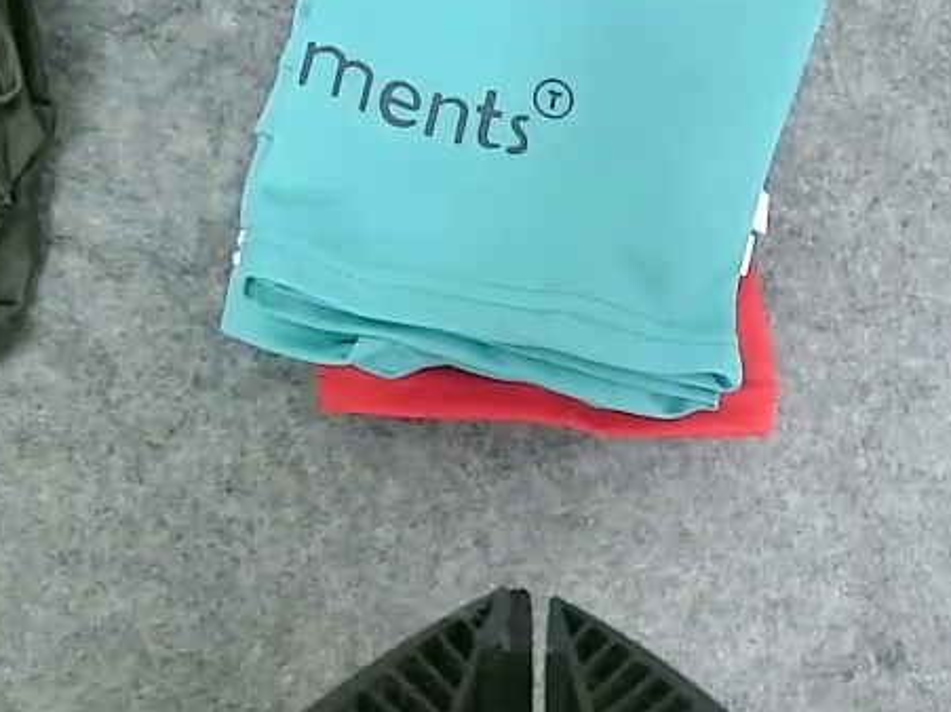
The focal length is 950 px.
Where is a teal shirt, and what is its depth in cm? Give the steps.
Position in the image: (538, 148)
Edges: (251, 163), (767, 199)
Apparent span = sqrt((767 - 251)^2 + (199 - 163)^2) = 517 px
Actual span ≈ 14.8 cm
Distance = focal length * actual span / apparent span = 950 * 14.8 / 517 = 27.2 cm
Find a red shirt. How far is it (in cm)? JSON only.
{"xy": [433, 394], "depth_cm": 27.3}
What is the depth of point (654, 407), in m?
0.28
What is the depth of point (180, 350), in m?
0.28
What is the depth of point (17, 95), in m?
0.26
